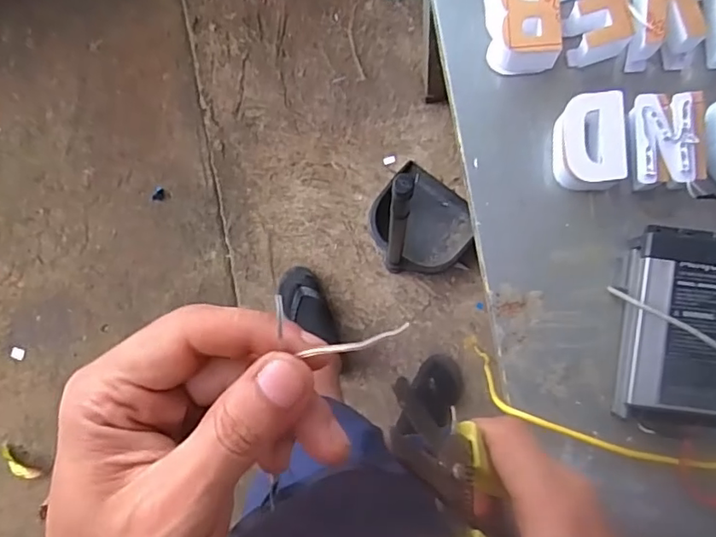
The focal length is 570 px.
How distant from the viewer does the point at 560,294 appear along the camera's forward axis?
1.849ft

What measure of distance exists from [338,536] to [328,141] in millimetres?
1183

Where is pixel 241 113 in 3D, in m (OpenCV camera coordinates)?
(-0.279, -0.372, 1.453)

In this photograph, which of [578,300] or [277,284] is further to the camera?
[277,284]

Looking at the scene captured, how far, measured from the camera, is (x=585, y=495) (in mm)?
238

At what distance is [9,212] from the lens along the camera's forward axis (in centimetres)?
152.9

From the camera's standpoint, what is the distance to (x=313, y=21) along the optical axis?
1.473m

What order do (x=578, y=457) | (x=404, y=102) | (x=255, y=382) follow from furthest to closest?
1. (x=404, y=102)
2. (x=578, y=457)
3. (x=255, y=382)

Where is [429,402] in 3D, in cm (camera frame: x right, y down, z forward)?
(16.7, 30.9, 127.4)

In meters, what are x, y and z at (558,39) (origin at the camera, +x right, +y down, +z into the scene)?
(0.193, -0.217, 0.545)

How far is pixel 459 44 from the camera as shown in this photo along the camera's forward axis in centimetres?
60.9

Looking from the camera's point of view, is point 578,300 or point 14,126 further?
point 14,126

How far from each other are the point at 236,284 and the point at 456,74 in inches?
36.67

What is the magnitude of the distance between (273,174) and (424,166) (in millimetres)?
371

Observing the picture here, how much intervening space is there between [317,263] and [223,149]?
362mm

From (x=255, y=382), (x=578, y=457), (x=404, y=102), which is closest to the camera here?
(x=255, y=382)

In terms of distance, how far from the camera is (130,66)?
4.950 ft

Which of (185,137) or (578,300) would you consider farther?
(185,137)

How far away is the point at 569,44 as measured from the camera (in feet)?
1.881

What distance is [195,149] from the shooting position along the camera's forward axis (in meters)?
1.467

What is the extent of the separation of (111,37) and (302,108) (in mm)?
508

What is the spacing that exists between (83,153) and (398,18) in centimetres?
85.7

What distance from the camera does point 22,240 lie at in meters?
1.527
